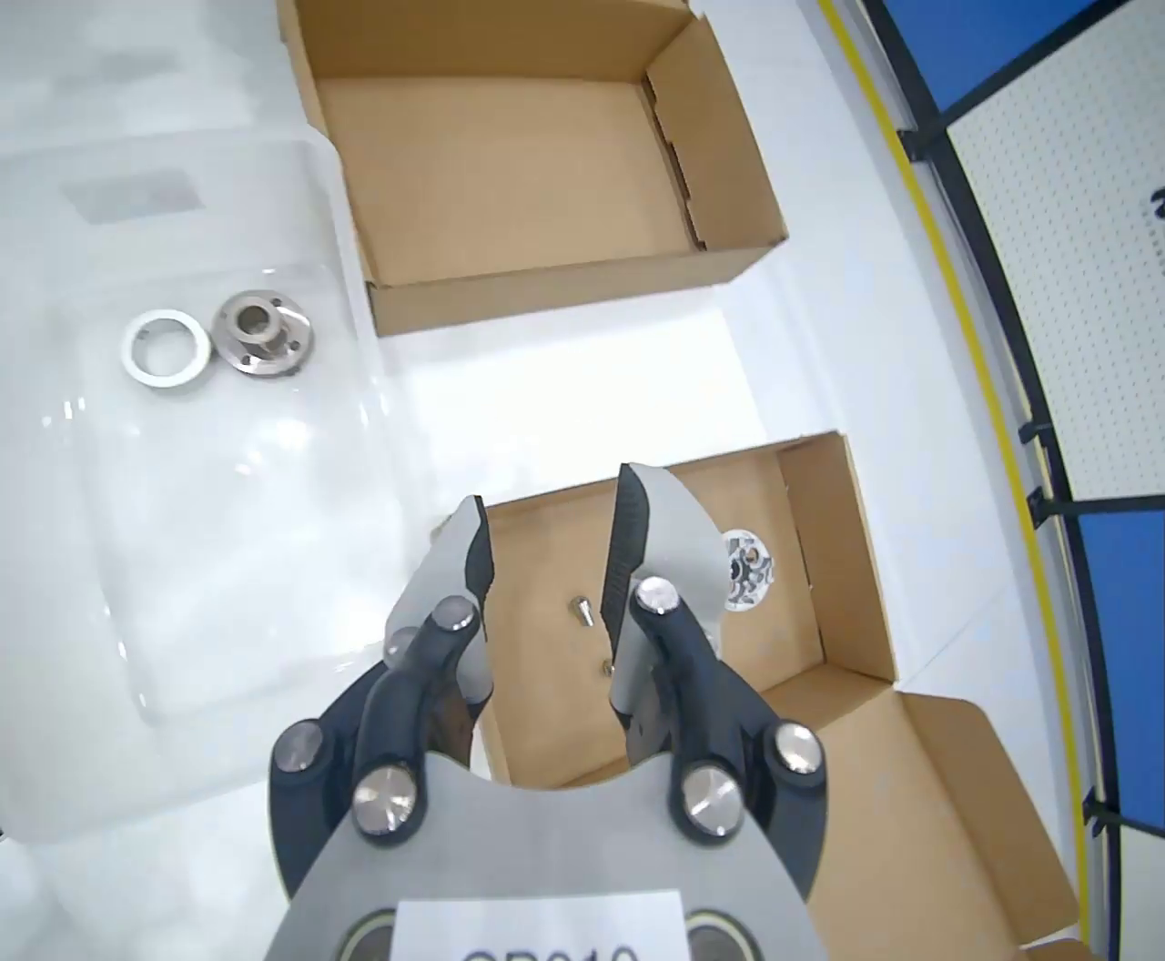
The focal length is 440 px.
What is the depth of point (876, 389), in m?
1.327
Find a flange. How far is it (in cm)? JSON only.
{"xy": [263, 331], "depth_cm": 26.6}
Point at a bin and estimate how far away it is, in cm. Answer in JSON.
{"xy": [227, 564], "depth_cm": 26.0}
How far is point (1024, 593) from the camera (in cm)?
150.8
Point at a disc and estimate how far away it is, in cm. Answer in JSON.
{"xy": [749, 569], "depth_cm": 31.3}
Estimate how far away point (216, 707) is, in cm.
25.1
